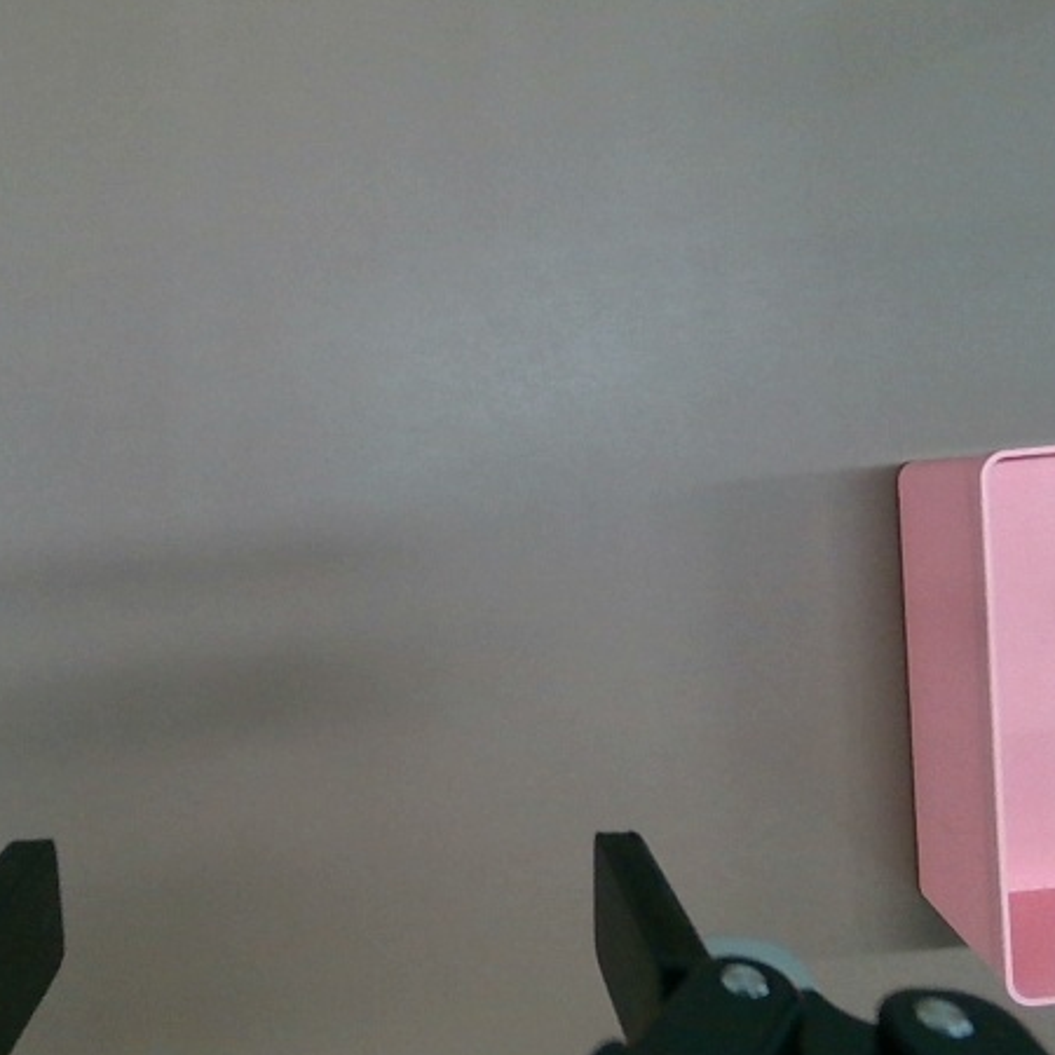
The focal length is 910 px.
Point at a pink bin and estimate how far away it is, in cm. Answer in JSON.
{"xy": [1021, 538], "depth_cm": 59.0}
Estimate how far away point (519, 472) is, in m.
0.591
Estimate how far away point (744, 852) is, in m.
0.610
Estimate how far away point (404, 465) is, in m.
0.590
